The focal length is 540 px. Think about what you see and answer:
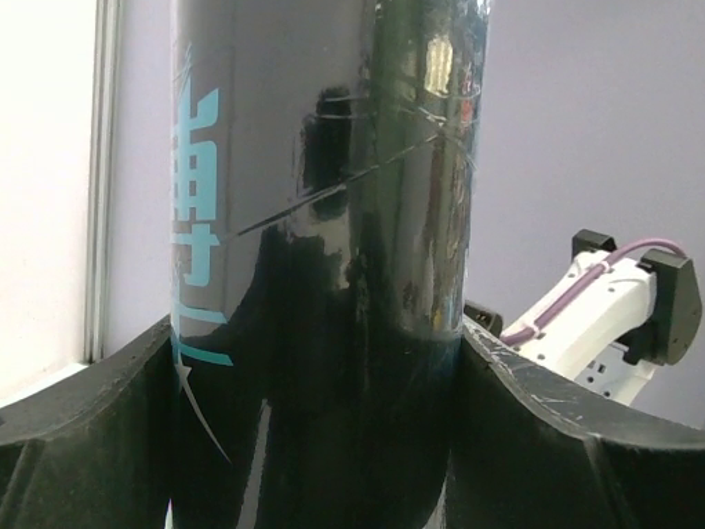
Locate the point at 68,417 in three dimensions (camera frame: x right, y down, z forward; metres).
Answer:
(-0.042, 0.023, 0.078)

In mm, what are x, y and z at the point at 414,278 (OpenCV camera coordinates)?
(11, 3, 101)

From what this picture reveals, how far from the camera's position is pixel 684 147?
2.313ft

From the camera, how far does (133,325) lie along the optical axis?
38.73 inches

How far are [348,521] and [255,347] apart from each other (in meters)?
0.038

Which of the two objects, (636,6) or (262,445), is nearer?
(262,445)

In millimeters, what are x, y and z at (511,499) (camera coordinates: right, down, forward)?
(28, 42, 98)

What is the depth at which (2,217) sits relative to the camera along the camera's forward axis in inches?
29.67

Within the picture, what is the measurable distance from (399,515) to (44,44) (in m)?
0.884

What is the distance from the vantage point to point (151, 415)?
109mm

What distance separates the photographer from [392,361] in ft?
0.334

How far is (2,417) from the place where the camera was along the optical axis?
76 millimetres

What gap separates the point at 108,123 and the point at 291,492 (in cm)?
93.3

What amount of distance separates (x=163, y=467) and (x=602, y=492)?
89mm

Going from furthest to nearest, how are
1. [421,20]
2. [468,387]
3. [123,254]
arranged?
1. [123,254]
2. [468,387]
3. [421,20]

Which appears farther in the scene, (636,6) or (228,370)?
(636,6)

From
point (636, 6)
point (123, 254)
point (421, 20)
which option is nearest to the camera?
point (421, 20)

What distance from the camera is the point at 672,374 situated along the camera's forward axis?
771 millimetres

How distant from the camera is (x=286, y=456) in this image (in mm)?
100

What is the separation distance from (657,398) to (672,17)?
50.7 cm

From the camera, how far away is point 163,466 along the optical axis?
0.382 feet

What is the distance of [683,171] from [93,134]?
0.894 m
